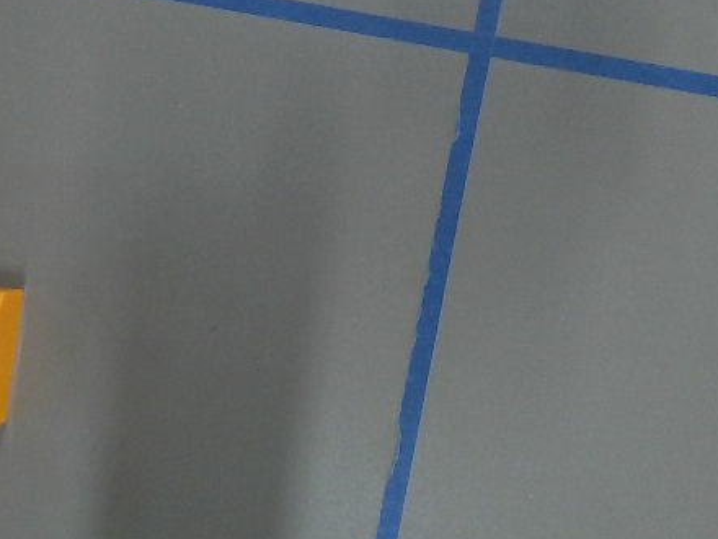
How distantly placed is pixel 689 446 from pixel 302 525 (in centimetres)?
18.4

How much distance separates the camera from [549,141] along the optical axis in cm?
35.3

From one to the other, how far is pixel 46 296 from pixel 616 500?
28.4 centimetres

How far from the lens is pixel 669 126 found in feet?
1.153

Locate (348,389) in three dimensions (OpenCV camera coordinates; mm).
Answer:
(-5, 56, 357)

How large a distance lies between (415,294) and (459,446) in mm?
74

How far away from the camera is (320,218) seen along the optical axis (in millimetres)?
355

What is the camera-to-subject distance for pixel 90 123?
1.167 ft

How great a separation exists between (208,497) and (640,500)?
0.202 meters

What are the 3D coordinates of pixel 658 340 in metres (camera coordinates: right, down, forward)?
(0.139, 0.033, 0.354)

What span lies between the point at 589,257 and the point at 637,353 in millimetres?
50

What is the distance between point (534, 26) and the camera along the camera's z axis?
1.152 ft

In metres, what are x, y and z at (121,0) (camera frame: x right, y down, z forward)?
(-0.113, -0.128, 0.354)

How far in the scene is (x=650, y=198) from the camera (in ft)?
1.156

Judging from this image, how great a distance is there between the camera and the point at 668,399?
0.355 m

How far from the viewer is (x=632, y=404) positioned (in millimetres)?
355

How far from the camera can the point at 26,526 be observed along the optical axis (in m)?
0.361

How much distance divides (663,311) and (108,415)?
0.265 meters
